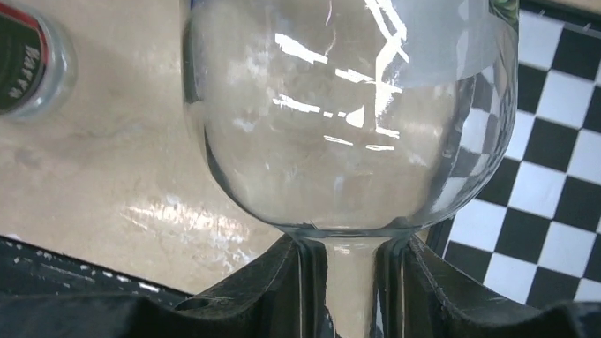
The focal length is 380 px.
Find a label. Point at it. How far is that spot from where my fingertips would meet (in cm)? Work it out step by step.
Where the fingertips would meet: at (350, 254), depth ≈ 14.8 cm
Label: at (9, 35), depth ≈ 25.2 cm
Ahead = object depth - fingertip depth = 25.2 - 14.8 = 10.4 cm
Right of the fingertips ≈ -22.8 cm
Down from the fingertips ≈ -12.6 cm
Total distance = √(ahead² + right² + down²) = √(10.4² + (-22.8)² + (-12.6)²) = 28.0 cm
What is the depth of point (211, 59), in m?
0.113
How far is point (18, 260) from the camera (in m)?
0.322
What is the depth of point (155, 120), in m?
0.316
